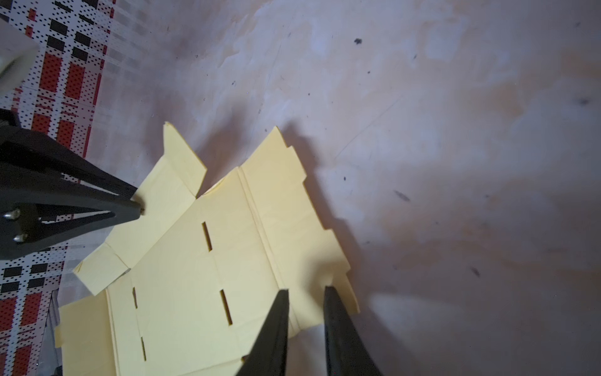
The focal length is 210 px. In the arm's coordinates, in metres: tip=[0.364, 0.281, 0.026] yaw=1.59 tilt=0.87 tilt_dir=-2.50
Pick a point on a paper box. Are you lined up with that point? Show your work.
Paper box: pixel (184, 276)
Where the gripper would land if it went straight down: (314, 297)
Offset right in the picture ≈ -0.113 m
Offset up in the picture ≈ -0.002 m
Picture right, in the arm's axes = (cos(yaw), sin(yaw)) = (cos(1.59), sin(1.59)) = (-0.019, 1.000)
Picture up, in the arm's axes = (-sin(yaw), cos(yaw)) = (-1.000, -0.019)
Move = offset right · picture right + offset up · picture up = -0.113 · (-0.019, 1.000) + (-0.002) · (-1.000, -0.019) = (0.004, -0.113) m
New position = tip + move = (0.364, 0.281) + (0.004, -0.113) = (0.368, 0.168) m
Distance to move = √(0.004² + (-0.113)²) = 0.113 m
Lined up (within 0.02 m)? 0.113 ≥ 0.02, so no
